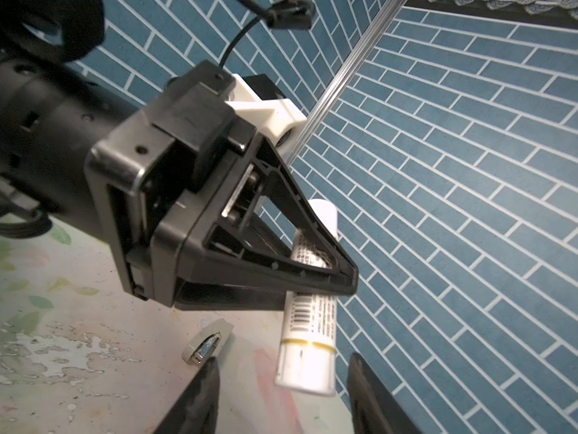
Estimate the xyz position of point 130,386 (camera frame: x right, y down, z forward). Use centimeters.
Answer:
(-19.5, 19.5, 28.5)

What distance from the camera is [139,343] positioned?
332mm

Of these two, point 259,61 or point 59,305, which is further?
point 259,61

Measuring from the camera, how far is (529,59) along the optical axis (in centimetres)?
54.0

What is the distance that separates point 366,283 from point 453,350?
0.659ft

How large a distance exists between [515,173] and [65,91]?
0.668m

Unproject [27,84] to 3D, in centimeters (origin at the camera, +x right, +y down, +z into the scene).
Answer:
(-8.1, -3.8, 7.4)

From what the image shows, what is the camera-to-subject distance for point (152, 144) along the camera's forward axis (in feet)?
0.223

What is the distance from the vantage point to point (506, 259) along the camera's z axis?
18.64 inches

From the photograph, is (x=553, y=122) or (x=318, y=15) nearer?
(x=553, y=122)

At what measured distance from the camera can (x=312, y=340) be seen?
98mm

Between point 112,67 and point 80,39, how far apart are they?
500 millimetres

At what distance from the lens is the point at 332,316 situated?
0.106 metres

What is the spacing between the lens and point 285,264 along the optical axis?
9.6 cm

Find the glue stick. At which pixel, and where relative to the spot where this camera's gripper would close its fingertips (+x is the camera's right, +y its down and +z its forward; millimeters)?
[306,357], offset (11, -2, 4)

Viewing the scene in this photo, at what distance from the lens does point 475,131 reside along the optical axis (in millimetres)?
559

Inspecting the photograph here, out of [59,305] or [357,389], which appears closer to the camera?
[357,389]

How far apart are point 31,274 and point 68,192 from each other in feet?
1.193
